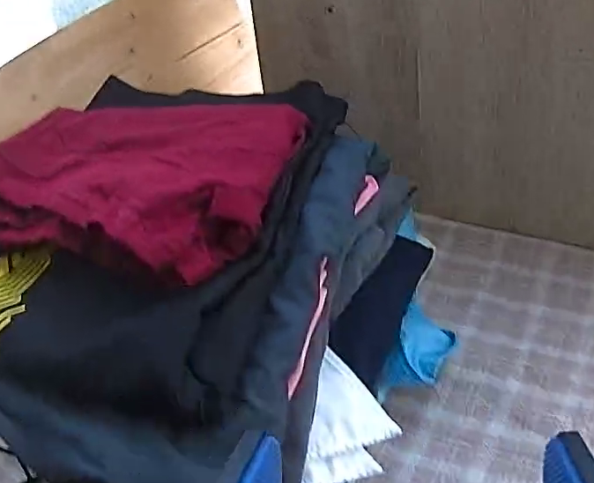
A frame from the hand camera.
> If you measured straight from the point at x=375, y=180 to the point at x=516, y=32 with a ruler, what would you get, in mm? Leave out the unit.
167
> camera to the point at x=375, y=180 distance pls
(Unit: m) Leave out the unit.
0.291
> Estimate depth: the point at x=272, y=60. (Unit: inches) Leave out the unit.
18.4
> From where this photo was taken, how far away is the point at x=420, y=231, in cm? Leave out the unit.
46.2
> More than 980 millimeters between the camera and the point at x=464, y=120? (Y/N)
N
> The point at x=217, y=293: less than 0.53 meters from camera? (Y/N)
Y
